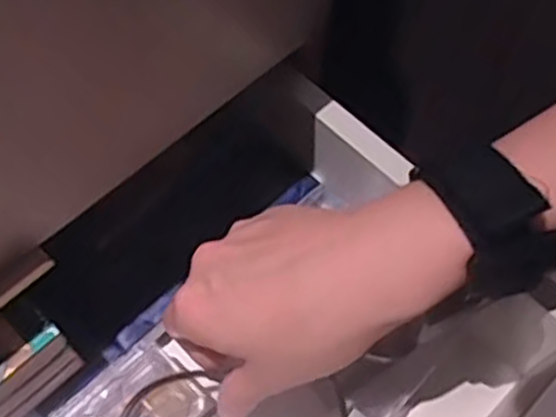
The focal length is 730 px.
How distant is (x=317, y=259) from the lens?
26.5cm

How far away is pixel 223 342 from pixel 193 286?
0.027 metres

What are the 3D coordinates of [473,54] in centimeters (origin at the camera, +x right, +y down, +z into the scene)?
(12.0, -9.5, 45.0)

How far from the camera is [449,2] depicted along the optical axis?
43.4cm

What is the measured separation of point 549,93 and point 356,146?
14.4 centimetres

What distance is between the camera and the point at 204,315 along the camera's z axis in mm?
298

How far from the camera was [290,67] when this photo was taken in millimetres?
406

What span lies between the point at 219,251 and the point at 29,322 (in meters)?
0.096

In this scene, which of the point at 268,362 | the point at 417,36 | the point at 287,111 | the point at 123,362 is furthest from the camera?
the point at 417,36

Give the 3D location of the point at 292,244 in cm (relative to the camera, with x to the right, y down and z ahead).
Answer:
(0.5, 1.4, 27.6)

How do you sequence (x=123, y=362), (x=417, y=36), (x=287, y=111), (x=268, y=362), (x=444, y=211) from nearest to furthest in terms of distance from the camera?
(x=444, y=211) < (x=268, y=362) < (x=123, y=362) < (x=287, y=111) < (x=417, y=36)

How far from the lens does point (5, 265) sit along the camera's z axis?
30.9cm

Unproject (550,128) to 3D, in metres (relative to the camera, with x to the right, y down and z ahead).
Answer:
(0.099, -0.029, 0.264)

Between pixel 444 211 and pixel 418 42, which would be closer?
pixel 444 211

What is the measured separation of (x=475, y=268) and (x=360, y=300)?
4.2 centimetres

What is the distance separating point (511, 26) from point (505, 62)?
0.072 feet

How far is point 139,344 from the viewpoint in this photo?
1.232 ft

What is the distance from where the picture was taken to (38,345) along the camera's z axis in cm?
32.3

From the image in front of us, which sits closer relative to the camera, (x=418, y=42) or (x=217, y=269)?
(x=217, y=269)

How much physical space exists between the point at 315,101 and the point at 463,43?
0.373 ft

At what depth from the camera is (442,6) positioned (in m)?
0.438

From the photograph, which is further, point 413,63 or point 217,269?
point 413,63

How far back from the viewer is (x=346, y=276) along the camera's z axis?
0.260m
